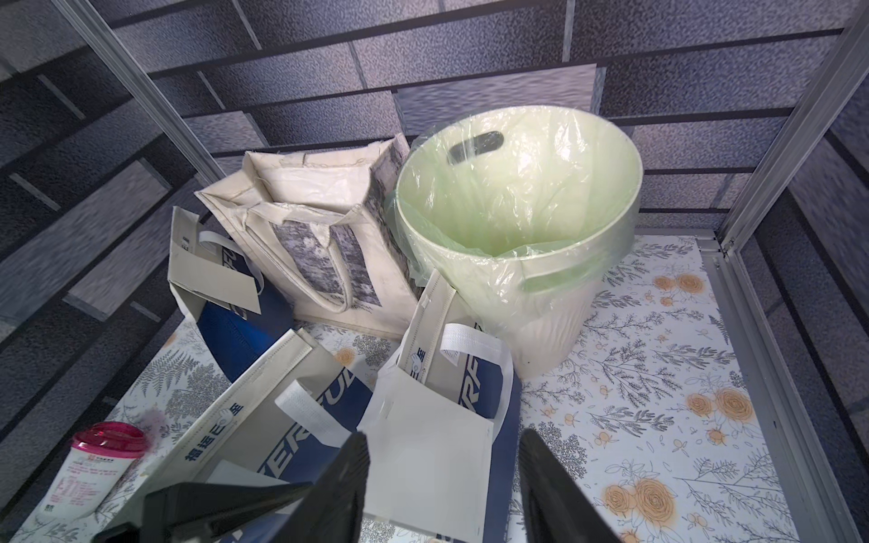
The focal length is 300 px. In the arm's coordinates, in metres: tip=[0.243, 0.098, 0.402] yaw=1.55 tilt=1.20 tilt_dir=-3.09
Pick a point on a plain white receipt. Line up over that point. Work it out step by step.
Plain white receipt: pixel (424, 451)
Where the gripper would land: (500, 536)
Offset right in the picture ≈ -0.044 m
Offset up in the picture ≈ 0.037 m
Picture right, in the arm's axes = (cos(yaw), sin(yaw)) = (cos(1.55), sin(1.55)) = (0.021, 1.000)
Picture up, in the arm's axes = (-sin(yaw), cos(yaw)) = (-1.000, 0.021)
Move = offset right × picture right + offset up × picture up = -0.044 × (0.021, 1.000) + 0.037 × (-1.000, 0.021) = (-0.038, -0.043) m
New position = tip + move = (0.243, 0.098) + (-0.038, -0.043) = (0.205, 0.055) m
Distance to move = √((-0.038)² + (-0.043)²) = 0.057 m
Lined up already (within 0.02 m)? 0.057 ≥ 0.02, so no
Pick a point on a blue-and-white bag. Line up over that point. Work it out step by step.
Blue-and-white bag: pixel (474, 376)
Where the gripper would land: (500, 536)
Offset right in the picture ≈ -0.004 m
Offset up in the picture ≈ 0.114 m
Picture right, in the arm's axes = (cos(yaw), sin(yaw)) = (cos(1.55), sin(1.55)) = (0.021, 1.000)
Picture up, in the arm's axes = (-sin(yaw), cos(yaw)) = (-1.000, 0.021)
Move = offset right × picture right + offset up × picture up = -0.004 × (0.021, 1.000) + 0.114 × (-1.000, 0.021) = (-0.114, -0.002) m
New position = tip + move = (0.243, 0.098) + (-0.114, -0.002) = (0.129, 0.096) m
Distance to move = √((-0.114)² + (-0.002)²) = 0.114 m
Lined up already (within 0.02 m)? 0.114 ≥ 0.02, so no
